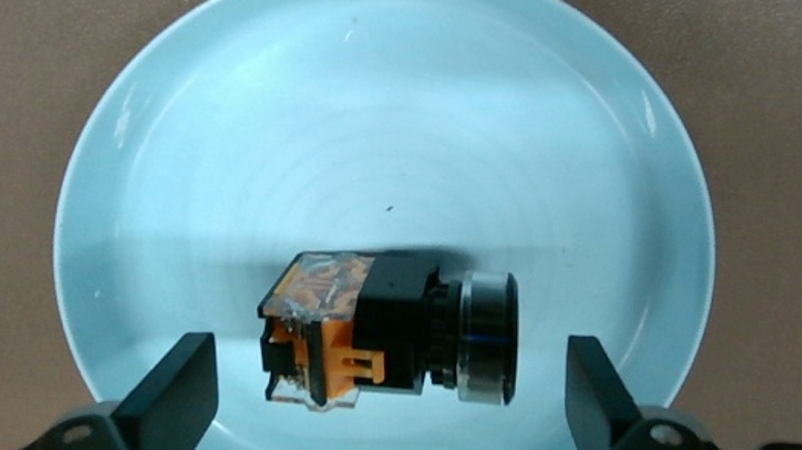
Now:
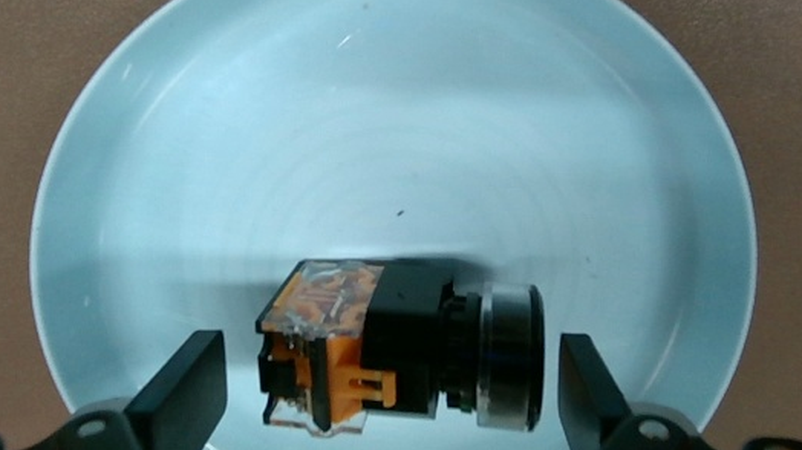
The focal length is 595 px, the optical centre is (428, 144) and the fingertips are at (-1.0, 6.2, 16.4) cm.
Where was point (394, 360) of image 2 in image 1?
[383, 341]
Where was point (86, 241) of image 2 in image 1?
[104, 236]
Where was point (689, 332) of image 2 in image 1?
[657, 317]
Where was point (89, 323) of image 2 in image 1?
[105, 313]
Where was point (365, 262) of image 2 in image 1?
[357, 253]
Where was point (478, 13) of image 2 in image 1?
[457, 25]
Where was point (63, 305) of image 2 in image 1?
[82, 296]
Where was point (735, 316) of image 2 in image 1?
[698, 302]
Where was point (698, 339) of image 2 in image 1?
[665, 323]
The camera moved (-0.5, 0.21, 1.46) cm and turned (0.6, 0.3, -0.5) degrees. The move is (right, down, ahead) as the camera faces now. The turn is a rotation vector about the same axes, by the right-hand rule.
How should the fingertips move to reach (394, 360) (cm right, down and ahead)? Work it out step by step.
In image 1: (383, 341)
Lens distortion: small
Without the rotation = (383, 341) rotated by (-0.6, -0.3, 0.5) degrees = (378, 348)
Parallax in x = 378 - 394 = -16 px
Pixels from centre = 378 - 428 = -50 px
Depth = (focal length · move right - pixels from centre · move ahead) / parallax = (595 · (-0.5) - (-50) · 1.46) / (-16) = (-297.5 - (-73)) / (-16) = -224.5 / (-16) = 14.0 cm
Right of the camera = (x - centre x) · depth / focal length = (394 - 428) · 14.0 / 595 = -0.8 cm
Down from the camera = (y - centre y) · depth / focal length = (360 - 144) · 14.0 / 595 = 5.1 cm
Offset = (right, down, depth) - fingertips = (-0.8, 5.1, 14.0) - (-1.0, 6.2, 16.4) = (0.2, -1.1, -2.4) cm
Would closing now pinch that exact spot? maybe
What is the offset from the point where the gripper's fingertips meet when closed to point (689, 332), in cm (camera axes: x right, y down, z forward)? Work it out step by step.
In image 1: (657, 317)
Lens distortion: small
Without the rotation = (657, 317) rotated by (-0.6, -0.3, 0.5) degrees = (653, 325)
Parallax in x = 653 - 689 = -36 px
Pixels from centre = 653 - 428 = 225 px
Depth = (focal length · move right - pixels from centre · move ahead) / parallax = (595 · (-0.5) - 225 · 1.46) / (-36) = (-297.5 - 328.5) / (-36) = -626 / (-36) = 17.4 cm
Right of the camera = (x - centre x) · depth / focal length = (689 - 428) · 17.4 / 595 = 7.6 cm
Down from the camera = (y - centre y) · depth / focal length = (332 - 144) · 17.4 / 595 = 5.5 cm
Offset = (right, down, depth) - fingertips = (7.6, 5.5, 17.4) - (-1.0, 6.2, 16.4) = (8.6, -0.7, 1.0) cm
Would closing now pinch that exact spot? no
